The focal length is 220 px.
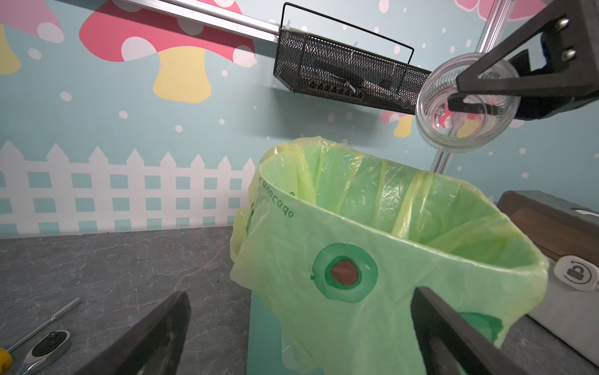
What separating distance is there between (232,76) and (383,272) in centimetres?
47.6

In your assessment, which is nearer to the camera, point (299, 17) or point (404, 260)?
point (404, 260)

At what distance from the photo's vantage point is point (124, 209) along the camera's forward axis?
18.97 inches

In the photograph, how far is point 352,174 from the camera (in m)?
0.321

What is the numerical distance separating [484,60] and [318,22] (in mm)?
413

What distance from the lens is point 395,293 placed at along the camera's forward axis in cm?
13.3

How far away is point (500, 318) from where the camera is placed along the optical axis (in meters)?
0.127

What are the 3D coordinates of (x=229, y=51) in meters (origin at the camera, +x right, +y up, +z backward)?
(-0.146, 0.267, -0.453)

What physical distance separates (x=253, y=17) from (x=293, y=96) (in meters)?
0.172

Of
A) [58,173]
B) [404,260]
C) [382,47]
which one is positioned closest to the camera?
[404,260]

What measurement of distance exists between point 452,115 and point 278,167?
181mm

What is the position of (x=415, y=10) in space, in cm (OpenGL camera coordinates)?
(31.0, 44.6, -58.1)

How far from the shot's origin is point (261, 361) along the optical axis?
0.751ft

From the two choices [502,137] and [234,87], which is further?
[502,137]

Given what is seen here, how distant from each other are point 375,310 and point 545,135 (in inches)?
30.56

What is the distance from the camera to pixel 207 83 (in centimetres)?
45.8

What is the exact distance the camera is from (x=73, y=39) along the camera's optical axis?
0.357 metres

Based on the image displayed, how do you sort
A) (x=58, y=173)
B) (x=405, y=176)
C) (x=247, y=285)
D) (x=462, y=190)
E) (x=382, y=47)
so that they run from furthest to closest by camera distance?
(x=382, y=47) > (x=58, y=173) > (x=405, y=176) > (x=462, y=190) > (x=247, y=285)

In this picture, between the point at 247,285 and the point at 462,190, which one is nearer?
the point at 247,285

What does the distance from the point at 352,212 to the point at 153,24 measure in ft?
1.538

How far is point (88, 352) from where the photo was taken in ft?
0.890

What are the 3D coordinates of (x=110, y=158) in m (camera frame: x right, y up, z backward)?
(-0.379, 0.055, -0.438)

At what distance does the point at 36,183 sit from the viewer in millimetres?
407
